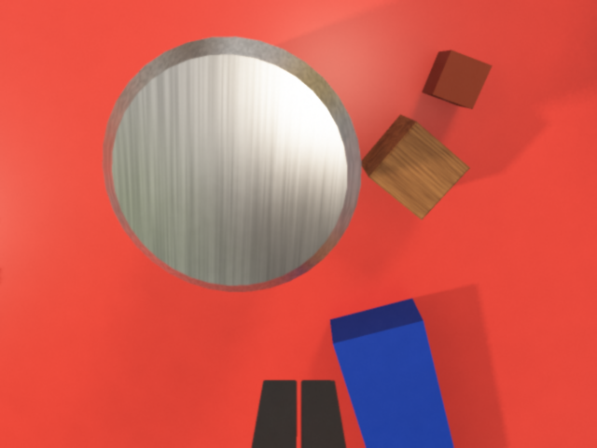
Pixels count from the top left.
Q: Do you think the can at (x=231, y=164) or the cube at (x=456, y=78) is closer to the camera? Use a full sentence.
A: Of the can at (x=231, y=164) and the cube at (x=456, y=78), the one in front from the camera's view is the can.
Q: Can you tell how far the block at (x=413, y=166) is from the camera? No need to be exact. Use a full sentence.
A: Judging by eye, the block at (x=413, y=166) is 20 centimeters from the camera.
Q: Quick one: depth of the point at (x=449, y=36)? No need to be exact. Use a full sentence.
A: Seen from the camera, the point at (x=449, y=36) lies at a depth of 22 centimeters.
Q: How far into the scene is the point at (x=94, y=161), counting from the camera? No need to be exact. Use a full sentence.
A: Seen from the camera, the point at (x=94, y=161) lies at a depth of 23 centimeters.
Q: Camera-to-point at (x=82, y=251) range? No need to be exact. Use a full sentence.
A: Looking through the camera, the point at (x=82, y=251) is about 25 centimeters away.
Q: Measured from the camera, is the point at (x=127, y=8) farther than the point at (x=335, y=109)?
A: yep
